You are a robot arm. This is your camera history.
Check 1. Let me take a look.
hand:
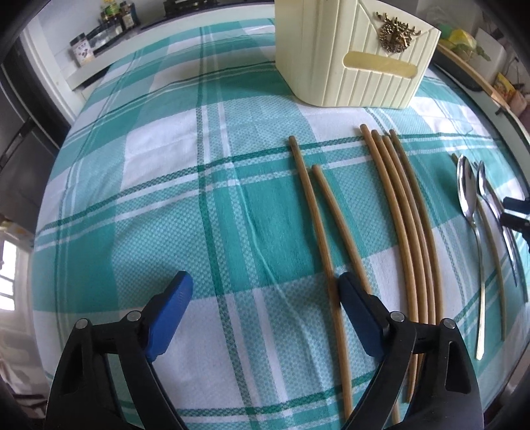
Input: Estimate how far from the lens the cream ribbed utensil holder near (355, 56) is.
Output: 12.2 cm.
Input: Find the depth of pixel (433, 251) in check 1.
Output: 11.3 cm.
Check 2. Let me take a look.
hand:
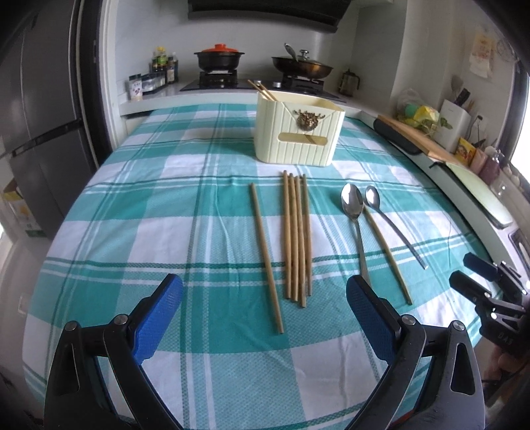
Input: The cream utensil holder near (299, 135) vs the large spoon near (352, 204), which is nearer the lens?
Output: The large spoon.
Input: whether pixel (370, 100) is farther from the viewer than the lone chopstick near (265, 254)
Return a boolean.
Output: True
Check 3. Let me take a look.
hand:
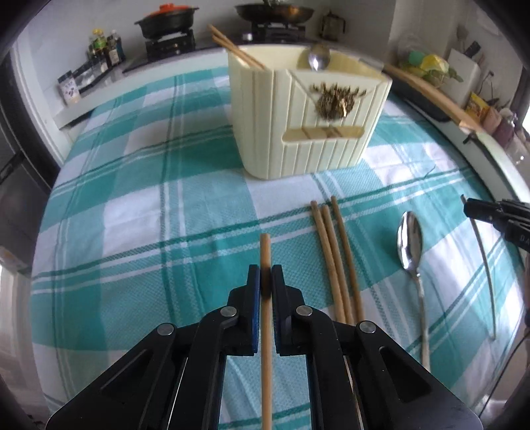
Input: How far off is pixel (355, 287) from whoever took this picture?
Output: 16.1 cm.
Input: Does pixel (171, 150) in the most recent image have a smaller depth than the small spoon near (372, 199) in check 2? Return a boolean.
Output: True
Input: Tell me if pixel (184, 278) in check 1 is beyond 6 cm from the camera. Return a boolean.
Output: True
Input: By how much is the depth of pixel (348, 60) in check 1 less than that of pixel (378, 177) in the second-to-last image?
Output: 28.2 cm.
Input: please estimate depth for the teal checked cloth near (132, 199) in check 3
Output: 21.1 cm.
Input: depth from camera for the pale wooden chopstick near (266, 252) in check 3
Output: 12.5 cm.
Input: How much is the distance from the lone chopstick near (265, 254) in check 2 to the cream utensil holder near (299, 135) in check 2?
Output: 23.8 cm.
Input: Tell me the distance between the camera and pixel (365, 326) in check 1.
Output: 7.4 cm.
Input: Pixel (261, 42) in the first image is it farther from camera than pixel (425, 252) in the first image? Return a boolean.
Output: True
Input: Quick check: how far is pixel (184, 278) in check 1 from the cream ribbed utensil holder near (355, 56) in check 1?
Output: 21.5 cm.
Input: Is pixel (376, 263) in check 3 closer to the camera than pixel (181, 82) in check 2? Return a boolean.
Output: True
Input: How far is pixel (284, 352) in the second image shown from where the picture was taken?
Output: 15.7 cm.
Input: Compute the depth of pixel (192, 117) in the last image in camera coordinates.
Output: 30.6 cm.
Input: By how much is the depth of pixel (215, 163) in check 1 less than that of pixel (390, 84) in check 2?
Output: 59.1 cm.
